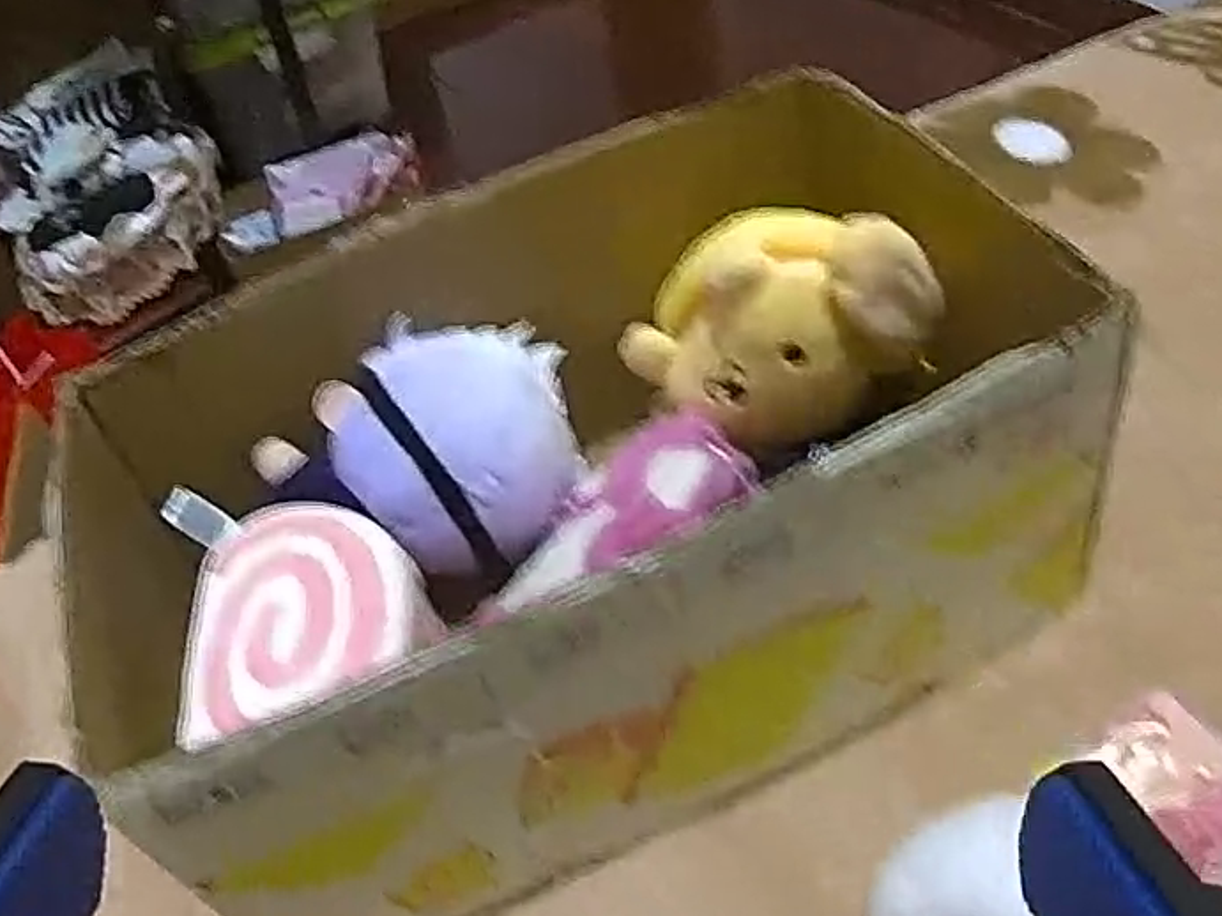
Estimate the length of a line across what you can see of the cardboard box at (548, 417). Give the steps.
Physical span ≈ 17.8 cm
Edges: (442, 197), (730, 795)
Span in the image = √((730 − 442)² + (795 − 197)²) = 664 px
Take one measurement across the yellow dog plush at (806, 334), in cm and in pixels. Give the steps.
Physical span ≈ 6.4 cm
Edges: (701, 239), (870, 392)
Span in the image = √((870 − 701)² + (392 − 239)²) = 228 px
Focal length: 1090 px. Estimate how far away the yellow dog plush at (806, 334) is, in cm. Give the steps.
Distance = focal length × physical span / span in the image = 1090 × 6.4 / 228 = 30.6 cm
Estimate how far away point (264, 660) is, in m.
0.227
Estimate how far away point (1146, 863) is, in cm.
8.4
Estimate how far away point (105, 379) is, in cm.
28.4
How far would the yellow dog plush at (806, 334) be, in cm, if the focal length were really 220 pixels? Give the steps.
Distance = focal length × physical span / span in the image = 220 × 6.4 / 228 = 6.2 cm
